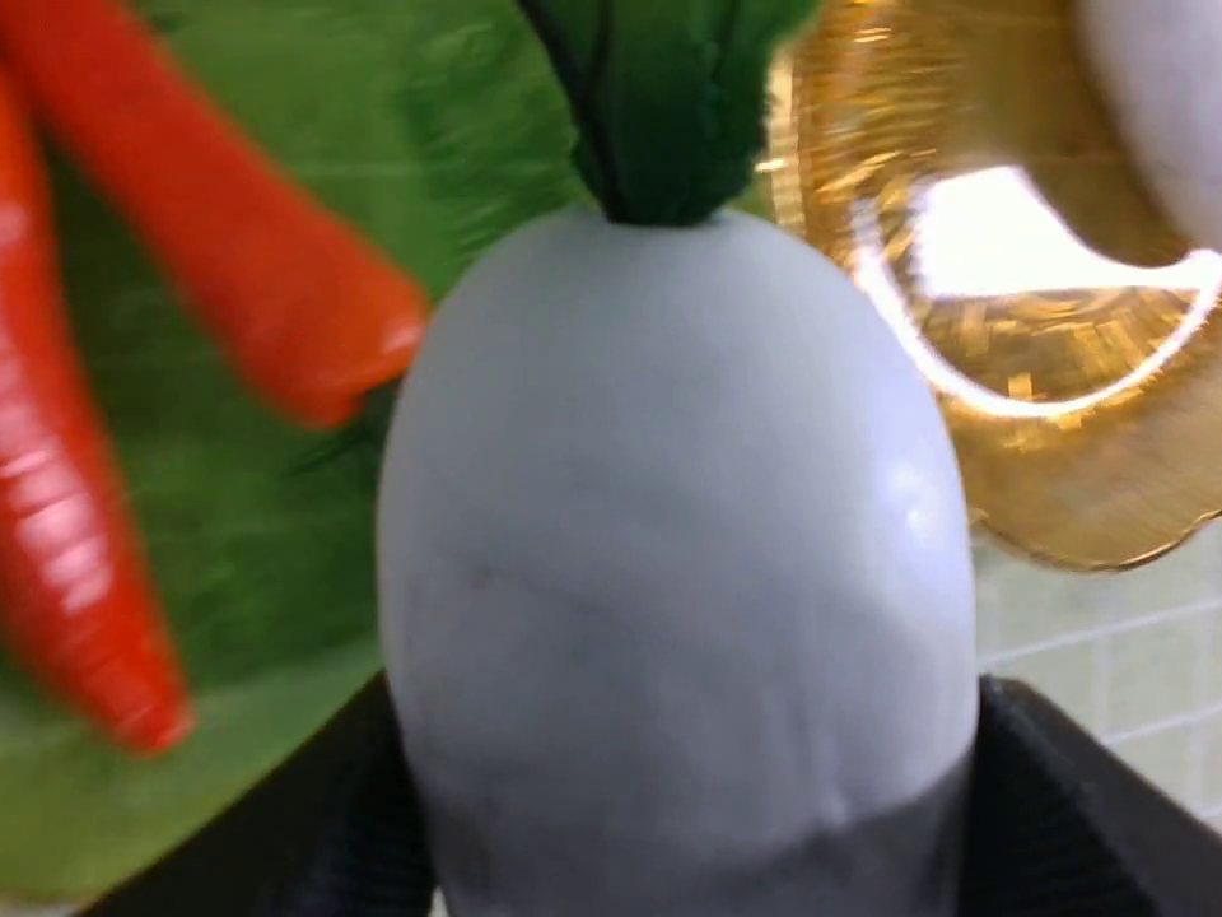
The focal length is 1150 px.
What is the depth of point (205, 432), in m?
0.27
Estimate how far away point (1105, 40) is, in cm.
33.8
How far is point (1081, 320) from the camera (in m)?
0.36
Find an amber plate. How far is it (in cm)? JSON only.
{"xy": [1148, 371], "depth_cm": 37.7}
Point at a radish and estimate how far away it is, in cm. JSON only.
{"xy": [679, 603], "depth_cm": 7.9}
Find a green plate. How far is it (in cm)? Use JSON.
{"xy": [396, 93], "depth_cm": 27.5}
